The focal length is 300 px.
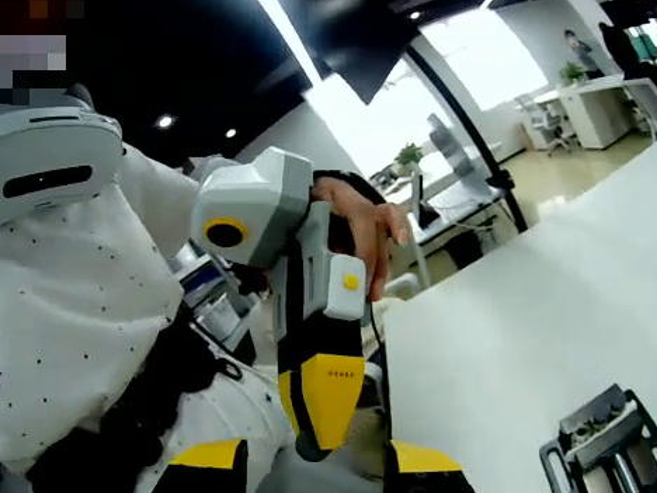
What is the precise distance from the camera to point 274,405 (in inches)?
11.22

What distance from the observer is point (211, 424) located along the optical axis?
0.200m

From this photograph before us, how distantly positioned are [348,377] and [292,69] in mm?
4101

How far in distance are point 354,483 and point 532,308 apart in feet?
1.269

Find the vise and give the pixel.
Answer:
(608,474)

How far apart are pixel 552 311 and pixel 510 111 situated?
452.0cm

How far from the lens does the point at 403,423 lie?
0.372 meters

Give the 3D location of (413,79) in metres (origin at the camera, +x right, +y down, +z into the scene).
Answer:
(1.243, -2.474, 3.733)

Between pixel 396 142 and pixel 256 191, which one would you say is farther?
pixel 396 142

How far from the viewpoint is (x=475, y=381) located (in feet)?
1.186

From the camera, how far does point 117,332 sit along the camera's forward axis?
175 millimetres

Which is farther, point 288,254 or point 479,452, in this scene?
point 479,452

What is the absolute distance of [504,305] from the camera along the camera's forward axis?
1.521 ft

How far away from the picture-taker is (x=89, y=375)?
0.456 ft

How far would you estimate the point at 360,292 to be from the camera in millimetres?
146

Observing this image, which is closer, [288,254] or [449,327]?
[288,254]

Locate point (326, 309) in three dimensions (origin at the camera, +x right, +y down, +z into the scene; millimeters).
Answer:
(-1, 29, 136)

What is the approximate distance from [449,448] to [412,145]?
10.008 ft
